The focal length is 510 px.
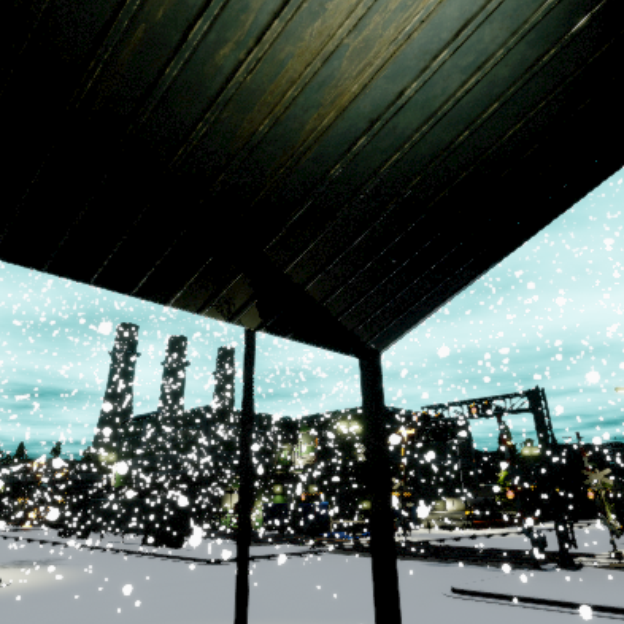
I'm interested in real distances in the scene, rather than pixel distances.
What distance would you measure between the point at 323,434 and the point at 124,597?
5546cm

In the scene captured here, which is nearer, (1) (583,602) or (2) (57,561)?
(1) (583,602)

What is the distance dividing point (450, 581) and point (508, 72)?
25.2m

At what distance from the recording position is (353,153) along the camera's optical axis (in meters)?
4.98

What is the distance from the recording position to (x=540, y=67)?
191 inches

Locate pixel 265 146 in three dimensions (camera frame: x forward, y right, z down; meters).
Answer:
(4.61, -0.44, -1.55)

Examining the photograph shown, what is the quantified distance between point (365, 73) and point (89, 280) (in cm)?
345

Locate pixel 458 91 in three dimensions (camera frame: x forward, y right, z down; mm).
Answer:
(4768, 1394, -2135)

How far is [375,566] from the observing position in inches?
289

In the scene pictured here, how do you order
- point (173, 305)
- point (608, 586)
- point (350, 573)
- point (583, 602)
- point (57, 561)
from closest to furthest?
point (173, 305)
point (583, 602)
point (608, 586)
point (350, 573)
point (57, 561)

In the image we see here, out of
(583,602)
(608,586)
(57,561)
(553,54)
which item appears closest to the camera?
(553,54)

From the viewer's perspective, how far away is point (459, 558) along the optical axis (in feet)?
107

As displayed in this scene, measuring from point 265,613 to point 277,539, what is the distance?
30057 millimetres

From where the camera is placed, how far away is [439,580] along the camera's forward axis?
25.3 meters

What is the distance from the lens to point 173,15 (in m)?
3.47

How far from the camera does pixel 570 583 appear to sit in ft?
73.5

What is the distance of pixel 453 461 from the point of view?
262 ft

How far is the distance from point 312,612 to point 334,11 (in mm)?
18918

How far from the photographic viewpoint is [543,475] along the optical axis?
28285 millimetres

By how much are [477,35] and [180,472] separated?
6934cm

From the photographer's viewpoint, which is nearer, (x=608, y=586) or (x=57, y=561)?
(x=608, y=586)

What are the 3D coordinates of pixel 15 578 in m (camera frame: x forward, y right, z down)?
(25.94, -14.83, 13.12)
